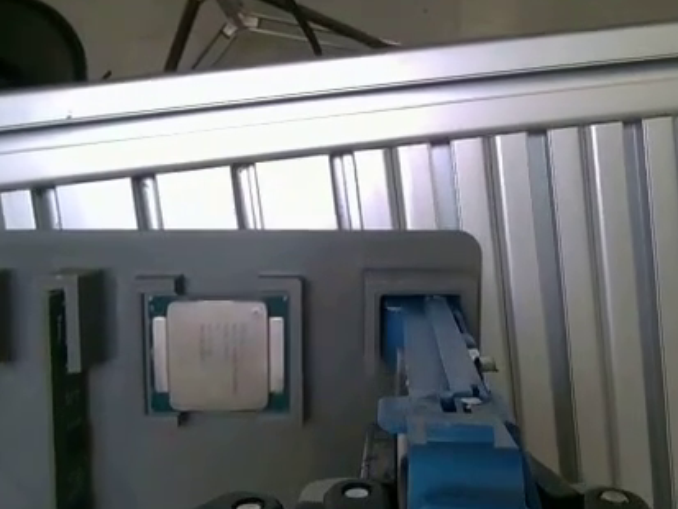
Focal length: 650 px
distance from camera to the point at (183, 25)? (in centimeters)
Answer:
78.9 cm
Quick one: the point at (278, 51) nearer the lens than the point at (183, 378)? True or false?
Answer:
False
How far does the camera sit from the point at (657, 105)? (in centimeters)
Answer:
26.7 cm
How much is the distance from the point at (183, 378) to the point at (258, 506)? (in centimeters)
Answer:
13.5 cm
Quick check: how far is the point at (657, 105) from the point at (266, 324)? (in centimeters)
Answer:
18.7 cm
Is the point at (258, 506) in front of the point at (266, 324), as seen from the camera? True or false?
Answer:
True
